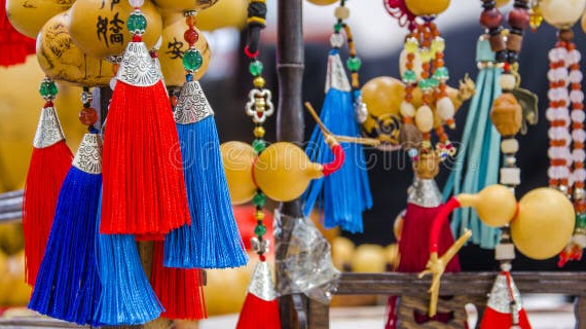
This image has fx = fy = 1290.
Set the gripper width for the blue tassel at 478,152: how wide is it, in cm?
2.0 centimetres
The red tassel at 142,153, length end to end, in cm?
7.2 centimetres
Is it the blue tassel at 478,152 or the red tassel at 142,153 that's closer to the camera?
The red tassel
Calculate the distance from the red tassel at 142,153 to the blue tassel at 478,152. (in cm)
24.0 centimetres
